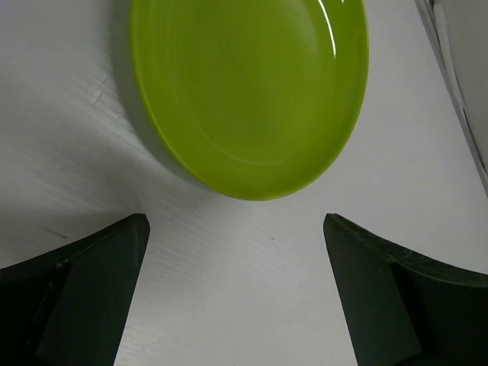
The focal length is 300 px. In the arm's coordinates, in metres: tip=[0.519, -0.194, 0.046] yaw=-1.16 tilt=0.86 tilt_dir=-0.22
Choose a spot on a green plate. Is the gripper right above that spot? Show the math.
Green plate: pixel (253, 84)
Spot straight below the gripper: (208, 206)
Error right in the image ≈ 0.028 m
Error up in the image ≈ 0.069 m
Image right, in the arm's axes = (cos(yaw), sin(yaw)) = (cos(-1.16), sin(-1.16)) = (0.399, -0.917)
Image up, in the arm's axes = (-sin(yaw), cos(yaw)) = (0.917, 0.399)
Move = error right · image right + error up · image up = 0.028 · (0.399, -0.917) + 0.069 · (0.917, 0.399) = (0.074, 0.002) m
New position = tip + move = (0.519, -0.194) + (0.074, 0.002) = (0.593, -0.192) m
Length of the move = √(0.074² + 0.002²) = 0.074 m
Lined up (within 0.02 m)? 0.074 ≥ 0.02, so no
